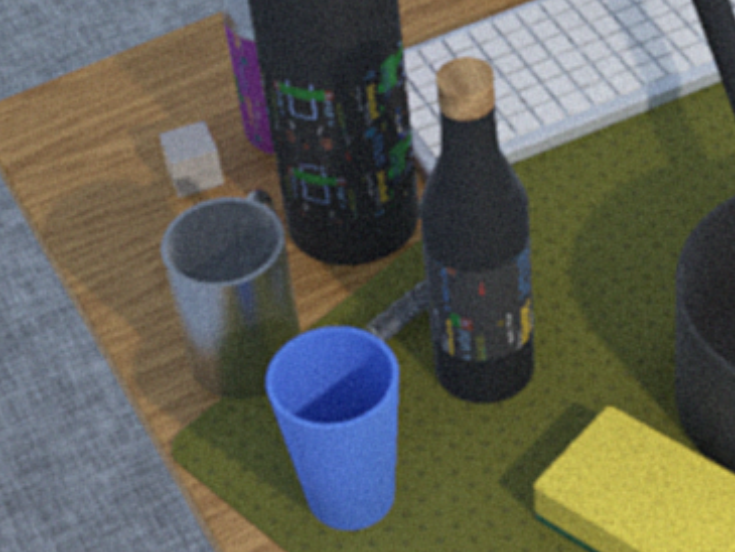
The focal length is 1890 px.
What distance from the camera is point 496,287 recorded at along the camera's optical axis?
105.1 cm

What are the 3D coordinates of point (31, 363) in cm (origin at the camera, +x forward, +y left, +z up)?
(235.7, 42.3, -11.0)

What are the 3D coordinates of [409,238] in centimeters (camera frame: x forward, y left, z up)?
(122.6, -2.7, 2.4)

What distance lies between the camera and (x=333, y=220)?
118.5 cm

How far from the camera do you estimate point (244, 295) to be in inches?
42.46

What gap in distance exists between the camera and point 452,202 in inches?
40.00

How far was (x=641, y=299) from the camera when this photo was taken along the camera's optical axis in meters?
1.170

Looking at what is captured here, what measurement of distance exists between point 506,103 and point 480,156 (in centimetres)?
28.6

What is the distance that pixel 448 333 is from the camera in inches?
42.85

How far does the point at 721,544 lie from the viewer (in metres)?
1.003

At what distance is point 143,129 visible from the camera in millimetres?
1323
